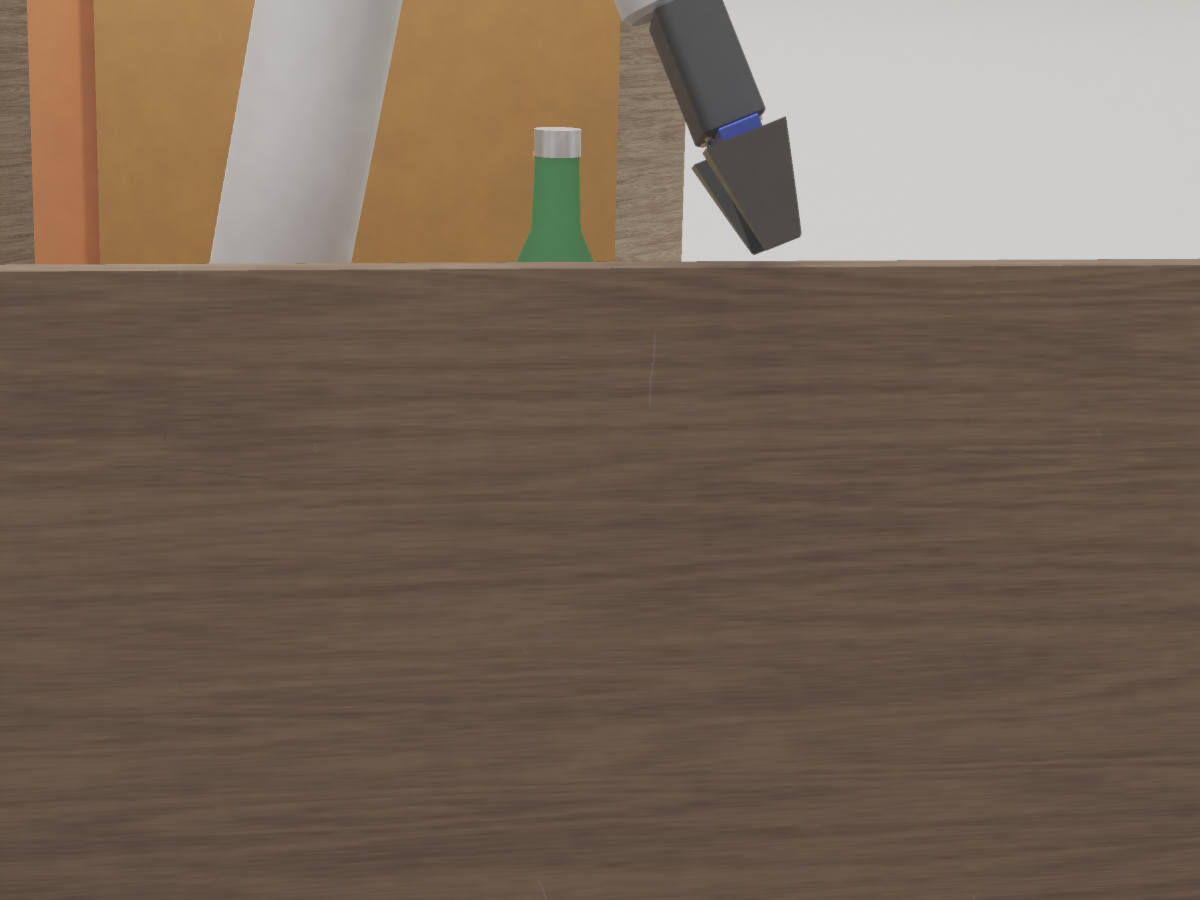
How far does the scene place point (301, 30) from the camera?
3.600ft

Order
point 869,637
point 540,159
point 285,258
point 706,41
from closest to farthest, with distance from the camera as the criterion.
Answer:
point 706,41 < point 869,637 < point 285,258 < point 540,159

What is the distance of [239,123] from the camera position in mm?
1131

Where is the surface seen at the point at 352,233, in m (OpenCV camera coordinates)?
(-0.123, -0.108, 1.159)

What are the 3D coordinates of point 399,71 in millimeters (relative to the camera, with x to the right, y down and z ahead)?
(-250, -472, 2910)

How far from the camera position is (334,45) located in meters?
1.100

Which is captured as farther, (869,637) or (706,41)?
(869,637)

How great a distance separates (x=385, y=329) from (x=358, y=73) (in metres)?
0.183

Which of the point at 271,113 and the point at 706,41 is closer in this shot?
the point at 706,41

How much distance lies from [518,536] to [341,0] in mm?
274

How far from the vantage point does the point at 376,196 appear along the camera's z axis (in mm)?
2938

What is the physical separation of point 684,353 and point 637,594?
10.9 cm

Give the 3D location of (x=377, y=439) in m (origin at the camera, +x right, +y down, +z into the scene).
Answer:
(-0.095, -0.004, 0.994)

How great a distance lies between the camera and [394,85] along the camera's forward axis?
9.555 feet

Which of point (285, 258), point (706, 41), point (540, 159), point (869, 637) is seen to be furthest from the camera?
point (540, 159)

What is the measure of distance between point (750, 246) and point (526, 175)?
77.24 inches

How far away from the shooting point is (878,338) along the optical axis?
40.40 inches

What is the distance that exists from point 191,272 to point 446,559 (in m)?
0.165

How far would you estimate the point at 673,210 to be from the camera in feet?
22.866

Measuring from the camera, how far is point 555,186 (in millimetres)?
1474

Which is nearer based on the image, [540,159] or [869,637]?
[869,637]

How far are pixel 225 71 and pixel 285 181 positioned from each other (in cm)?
180.5

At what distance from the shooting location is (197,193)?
289.6 cm
